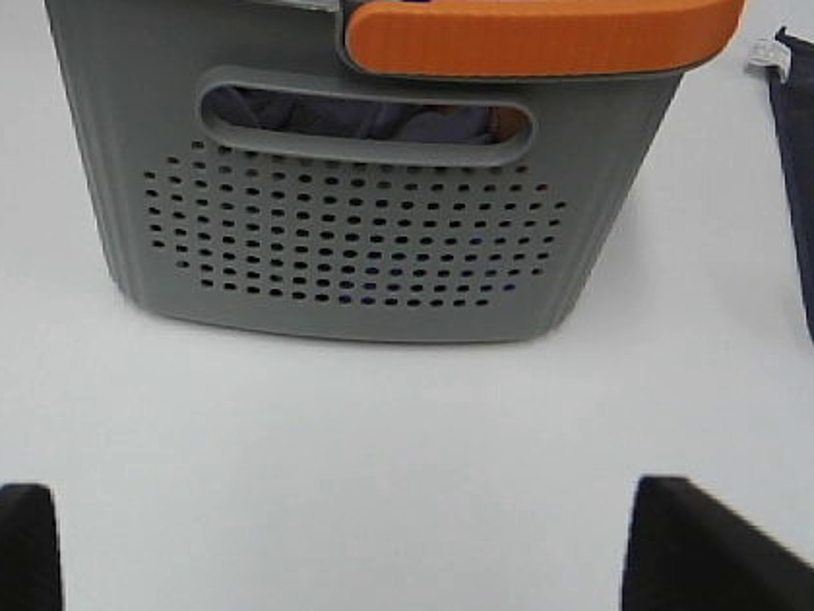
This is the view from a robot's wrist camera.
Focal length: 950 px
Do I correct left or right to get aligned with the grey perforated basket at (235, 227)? left
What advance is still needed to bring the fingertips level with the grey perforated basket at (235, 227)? about 0.277 m
